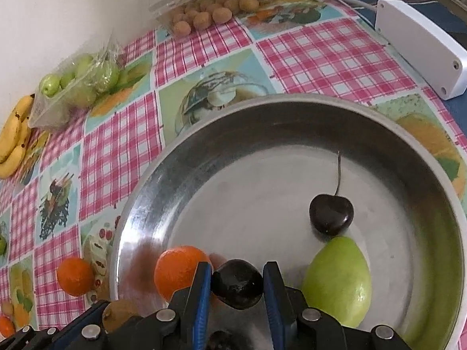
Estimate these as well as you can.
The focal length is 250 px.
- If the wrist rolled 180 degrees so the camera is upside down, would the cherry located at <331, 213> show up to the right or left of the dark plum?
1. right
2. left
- 2.
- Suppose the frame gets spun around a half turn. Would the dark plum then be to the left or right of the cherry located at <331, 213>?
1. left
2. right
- 2.
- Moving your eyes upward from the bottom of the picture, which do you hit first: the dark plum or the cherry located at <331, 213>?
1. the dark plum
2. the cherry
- 1.
